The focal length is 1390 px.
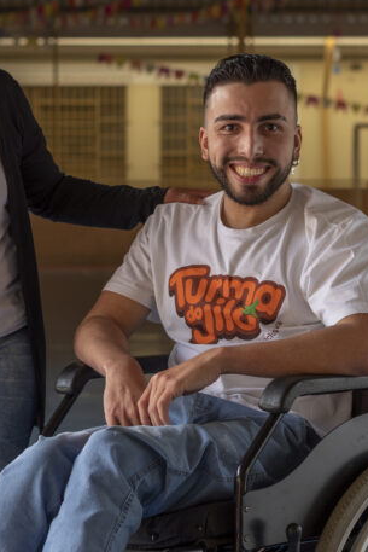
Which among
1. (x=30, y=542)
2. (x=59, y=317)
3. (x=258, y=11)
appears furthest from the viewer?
(x=258, y=11)

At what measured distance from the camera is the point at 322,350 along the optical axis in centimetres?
244

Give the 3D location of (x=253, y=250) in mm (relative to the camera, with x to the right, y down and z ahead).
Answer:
(131, -48, 2597)

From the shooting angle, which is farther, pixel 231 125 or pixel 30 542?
pixel 231 125

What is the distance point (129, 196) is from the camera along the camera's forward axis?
9.58 ft

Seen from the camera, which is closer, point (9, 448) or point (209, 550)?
point (209, 550)

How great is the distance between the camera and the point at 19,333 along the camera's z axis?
2.77 metres

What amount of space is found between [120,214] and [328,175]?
680 inches

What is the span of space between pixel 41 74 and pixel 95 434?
1839cm

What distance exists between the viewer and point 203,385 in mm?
2394

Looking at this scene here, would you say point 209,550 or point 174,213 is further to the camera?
point 174,213

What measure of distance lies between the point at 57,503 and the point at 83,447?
0.32ft

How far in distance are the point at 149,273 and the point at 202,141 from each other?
0.91ft

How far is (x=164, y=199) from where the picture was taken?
2843mm

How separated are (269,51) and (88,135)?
2.93 meters

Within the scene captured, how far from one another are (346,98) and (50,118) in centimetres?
443

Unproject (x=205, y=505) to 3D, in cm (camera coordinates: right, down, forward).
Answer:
(4, 37, 226)

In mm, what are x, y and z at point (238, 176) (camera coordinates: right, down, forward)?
(101, -185, 2583)

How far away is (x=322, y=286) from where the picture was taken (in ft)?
8.23

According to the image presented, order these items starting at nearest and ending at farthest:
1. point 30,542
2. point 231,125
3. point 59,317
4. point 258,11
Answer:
1. point 30,542
2. point 231,125
3. point 59,317
4. point 258,11

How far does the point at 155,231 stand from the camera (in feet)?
8.89

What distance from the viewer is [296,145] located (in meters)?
2.65

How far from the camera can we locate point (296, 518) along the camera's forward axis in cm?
232
